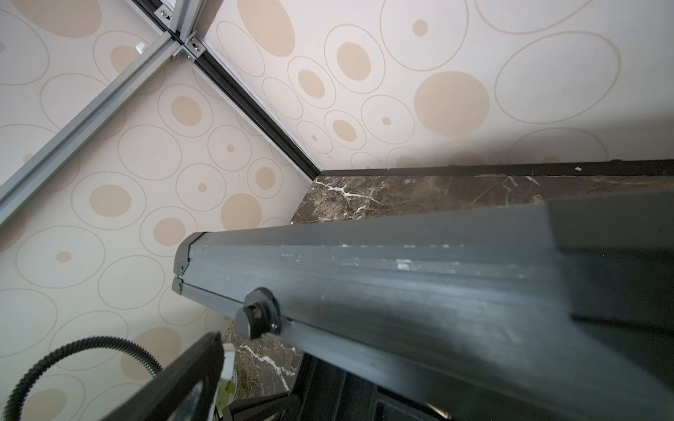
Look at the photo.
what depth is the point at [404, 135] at Estimated at 17.4 in.
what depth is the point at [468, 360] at Estimated at 2.4 in.
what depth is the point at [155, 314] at Estimated at 20.2 in.
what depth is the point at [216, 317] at Estimated at 23.5 in.
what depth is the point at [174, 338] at Estimated at 21.3 in.
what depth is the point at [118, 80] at Estimated at 16.6 in.
